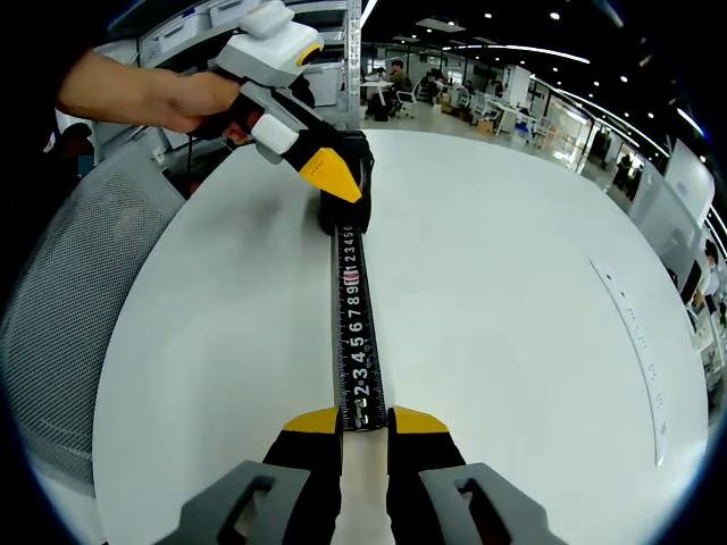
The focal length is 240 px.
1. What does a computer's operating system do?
It manages the computer's hardware and lets other programs run on it.
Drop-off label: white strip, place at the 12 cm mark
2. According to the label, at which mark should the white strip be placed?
It should be placed at the 12 cm mark.
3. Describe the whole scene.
A black tape measure with white numbers lies stretched across a white table between two grippers with yellow parts, one of them held by a person's hand. A long white strip lies on the right side of the table, and a metal shelf with bins stands at the upper left. Behind the table is a large office with desks, chairs, people and ceiling lights.
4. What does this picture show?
A gripper with yellow-tipped jaws is at the end of a black tape measure stretched across a white table, while a hand holds another gripper device at the far end.
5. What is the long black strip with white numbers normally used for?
Measuring lengths
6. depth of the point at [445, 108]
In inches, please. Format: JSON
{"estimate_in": 147.1}
